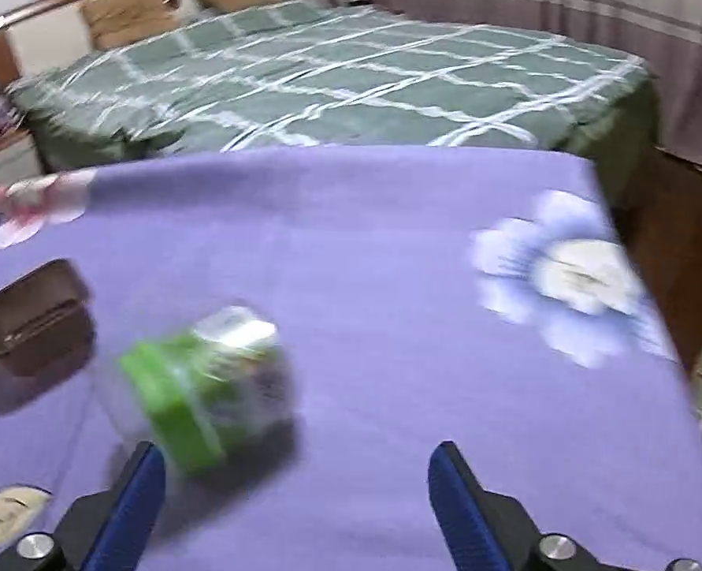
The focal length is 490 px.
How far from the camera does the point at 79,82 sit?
159.6 centimetres

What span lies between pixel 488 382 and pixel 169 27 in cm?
236.5

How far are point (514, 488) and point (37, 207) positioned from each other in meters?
0.436

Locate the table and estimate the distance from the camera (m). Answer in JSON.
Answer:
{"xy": [379, 304], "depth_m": 0.258}

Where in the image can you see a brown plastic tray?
(36, 315)

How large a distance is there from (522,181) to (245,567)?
29.5 cm

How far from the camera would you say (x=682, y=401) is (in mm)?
188

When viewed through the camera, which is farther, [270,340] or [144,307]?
[144,307]

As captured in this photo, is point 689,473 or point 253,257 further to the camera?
point 253,257

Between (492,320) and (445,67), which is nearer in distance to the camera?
(492,320)

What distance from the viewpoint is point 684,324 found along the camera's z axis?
1.323 meters

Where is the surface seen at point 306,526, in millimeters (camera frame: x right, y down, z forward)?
(-15, 89, 163)

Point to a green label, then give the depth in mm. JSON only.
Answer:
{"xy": [213, 384], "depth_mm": 164}

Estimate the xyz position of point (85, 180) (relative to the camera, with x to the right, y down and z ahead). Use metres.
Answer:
(-0.229, -0.097, 0.372)

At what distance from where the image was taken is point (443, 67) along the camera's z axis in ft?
4.284

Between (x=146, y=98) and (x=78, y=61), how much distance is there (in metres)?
0.914

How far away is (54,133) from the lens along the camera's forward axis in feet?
4.682

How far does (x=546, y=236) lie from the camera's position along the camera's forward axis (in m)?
0.287

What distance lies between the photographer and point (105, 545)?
0.063 metres

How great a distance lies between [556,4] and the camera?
2300 millimetres
